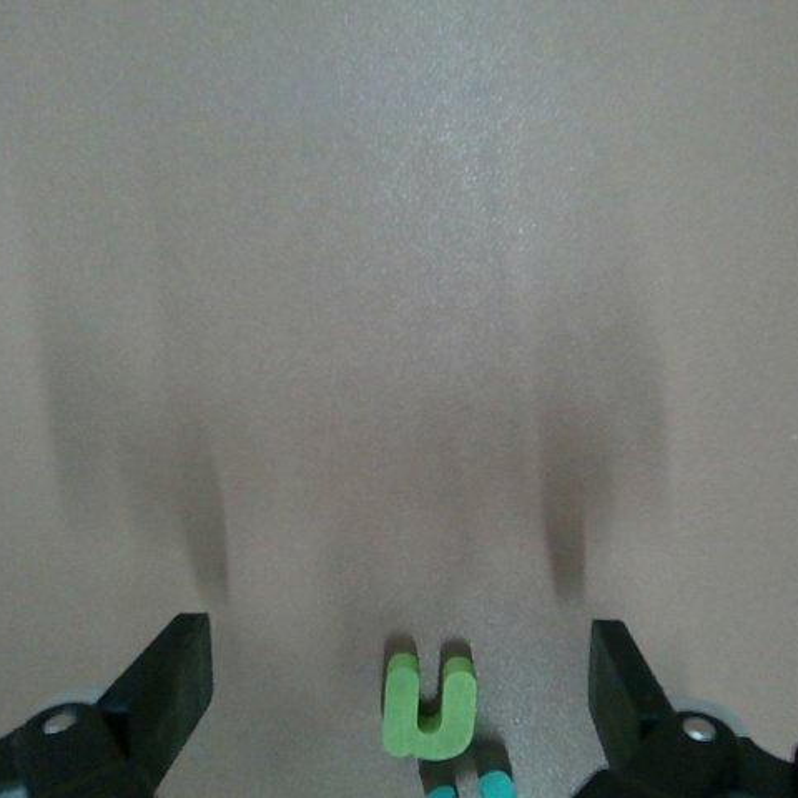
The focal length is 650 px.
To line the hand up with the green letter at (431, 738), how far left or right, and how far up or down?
1 cm to the right; 2 cm down.
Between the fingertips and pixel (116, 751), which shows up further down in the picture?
Pixel (116, 751).
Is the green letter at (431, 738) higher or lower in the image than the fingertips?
Lower.
